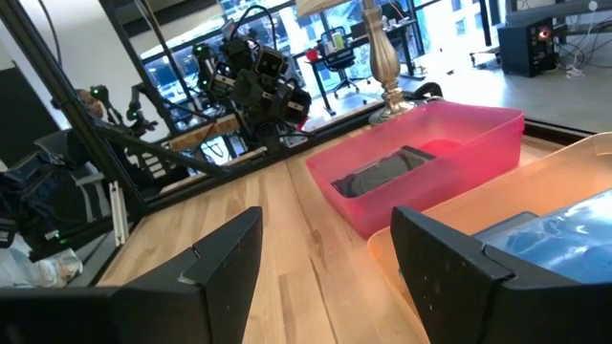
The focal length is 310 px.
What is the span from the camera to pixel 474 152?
358mm

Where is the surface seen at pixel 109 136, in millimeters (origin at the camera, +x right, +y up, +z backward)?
(-428, 81, -675)

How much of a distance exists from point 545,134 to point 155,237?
2.257 ft

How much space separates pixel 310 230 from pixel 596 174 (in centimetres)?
33.1

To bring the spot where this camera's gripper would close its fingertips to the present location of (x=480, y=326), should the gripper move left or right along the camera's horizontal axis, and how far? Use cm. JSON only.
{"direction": "right", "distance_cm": 2.5}

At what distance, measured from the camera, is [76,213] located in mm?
771

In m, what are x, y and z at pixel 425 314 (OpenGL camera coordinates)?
(0.033, -0.039, -0.085)

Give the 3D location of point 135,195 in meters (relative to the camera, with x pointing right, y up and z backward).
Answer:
(-0.399, -0.052, -0.727)

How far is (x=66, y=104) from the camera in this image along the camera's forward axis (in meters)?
0.636

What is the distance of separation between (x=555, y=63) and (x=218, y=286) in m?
4.107

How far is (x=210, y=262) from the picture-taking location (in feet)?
0.220

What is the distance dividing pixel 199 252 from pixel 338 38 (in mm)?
3690

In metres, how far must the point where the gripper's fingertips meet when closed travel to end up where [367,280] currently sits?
0.234

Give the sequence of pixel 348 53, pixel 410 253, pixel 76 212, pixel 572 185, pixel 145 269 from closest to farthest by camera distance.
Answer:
1. pixel 410 253
2. pixel 572 185
3. pixel 145 269
4. pixel 76 212
5. pixel 348 53

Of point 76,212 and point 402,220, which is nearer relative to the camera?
point 402,220

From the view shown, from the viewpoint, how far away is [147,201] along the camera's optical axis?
762 mm

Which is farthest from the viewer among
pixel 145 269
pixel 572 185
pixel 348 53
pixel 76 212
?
pixel 348 53

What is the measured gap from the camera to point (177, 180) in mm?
857

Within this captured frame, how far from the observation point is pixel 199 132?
1613 mm

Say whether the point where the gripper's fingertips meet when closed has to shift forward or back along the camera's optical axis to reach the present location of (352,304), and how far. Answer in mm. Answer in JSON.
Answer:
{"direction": "forward", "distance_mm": 188}

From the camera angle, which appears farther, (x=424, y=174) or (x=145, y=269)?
(x=145, y=269)

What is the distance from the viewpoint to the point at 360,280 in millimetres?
321

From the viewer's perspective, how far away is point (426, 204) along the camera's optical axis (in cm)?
37.5

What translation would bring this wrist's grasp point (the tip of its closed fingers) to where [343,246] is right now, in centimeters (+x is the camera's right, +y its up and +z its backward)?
(3.7, -7.1, -27.3)

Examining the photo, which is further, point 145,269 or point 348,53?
point 348,53

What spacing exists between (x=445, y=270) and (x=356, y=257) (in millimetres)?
291

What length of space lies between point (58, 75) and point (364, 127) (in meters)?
0.665
